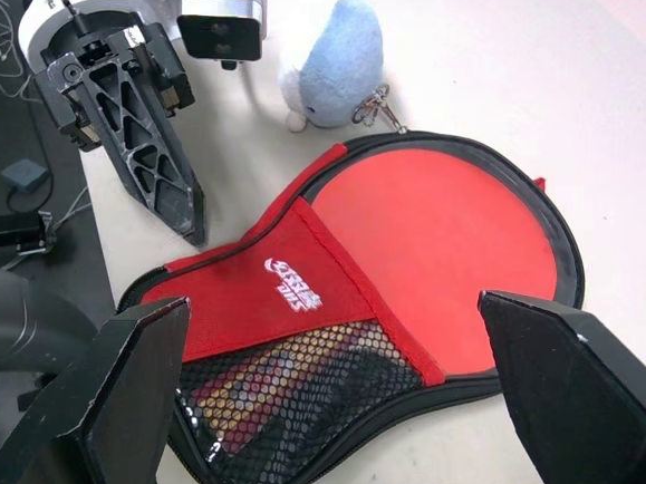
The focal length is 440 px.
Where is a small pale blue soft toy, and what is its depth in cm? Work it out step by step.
Location: (331, 55)
Opposite edges: (281, 65), (382, 60)
Apparent span = √((382 − 281)² + (65 − 60)²) = 101 px
Actual span ≈ 6.5 cm
Distance = focal length × actual span / apparent span = 440 × 6.5 / 101 = 28.3 cm
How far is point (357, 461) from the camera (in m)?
0.21
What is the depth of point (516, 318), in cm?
8.6
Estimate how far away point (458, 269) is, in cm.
26.0
